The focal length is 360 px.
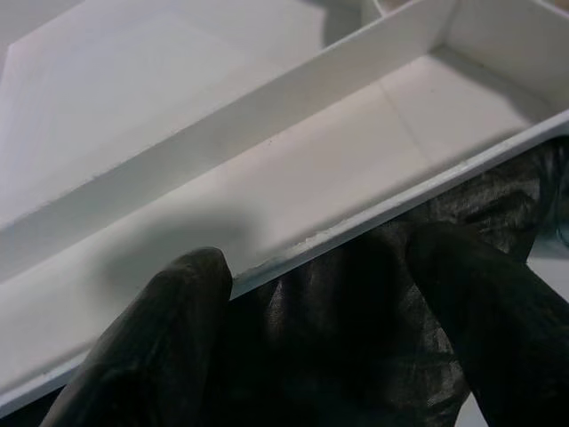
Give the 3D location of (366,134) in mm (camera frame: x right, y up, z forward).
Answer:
(30, 30, 136)

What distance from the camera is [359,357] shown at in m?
0.116

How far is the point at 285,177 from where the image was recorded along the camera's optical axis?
0.450 feet

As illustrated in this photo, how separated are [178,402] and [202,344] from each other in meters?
0.013

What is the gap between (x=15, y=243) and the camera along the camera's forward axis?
5.25 inches

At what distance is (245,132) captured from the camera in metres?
0.136

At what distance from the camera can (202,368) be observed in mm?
76

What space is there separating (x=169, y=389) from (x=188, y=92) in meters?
0.130

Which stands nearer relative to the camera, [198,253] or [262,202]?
[198,253]

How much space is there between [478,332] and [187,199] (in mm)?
110

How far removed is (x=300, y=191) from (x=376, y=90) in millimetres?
50

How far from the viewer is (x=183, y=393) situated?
0.214ft

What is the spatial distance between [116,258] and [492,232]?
138 mm

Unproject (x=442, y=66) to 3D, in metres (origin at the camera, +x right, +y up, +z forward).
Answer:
(0.059, 0.057, 0.137)

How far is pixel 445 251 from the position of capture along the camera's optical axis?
8.5 centimetres

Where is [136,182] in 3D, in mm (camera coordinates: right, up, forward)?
(-55, 12, 130)

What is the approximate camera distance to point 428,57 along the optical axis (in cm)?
13.9

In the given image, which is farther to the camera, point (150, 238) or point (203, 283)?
point (150, 238)

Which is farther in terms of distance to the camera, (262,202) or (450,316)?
(262,202)

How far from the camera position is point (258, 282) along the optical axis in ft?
0.383

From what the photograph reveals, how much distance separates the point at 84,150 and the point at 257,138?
0.085m
